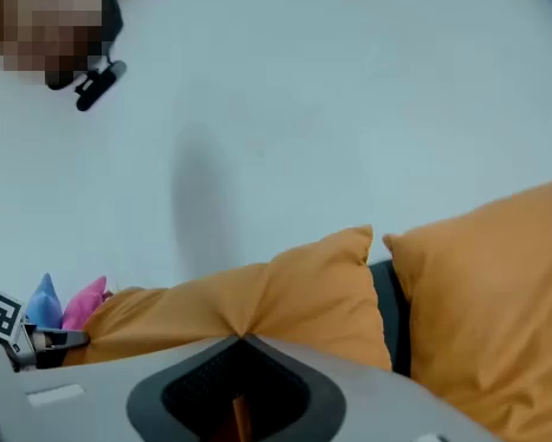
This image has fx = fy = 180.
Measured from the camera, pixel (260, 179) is 38.3 centimeters away.
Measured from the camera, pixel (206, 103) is 40.2 centimeters away.
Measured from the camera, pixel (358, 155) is 30.8 centimeters away.
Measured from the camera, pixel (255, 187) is 39.0 centimeters away.
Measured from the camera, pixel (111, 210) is 69.5 centimeters away.
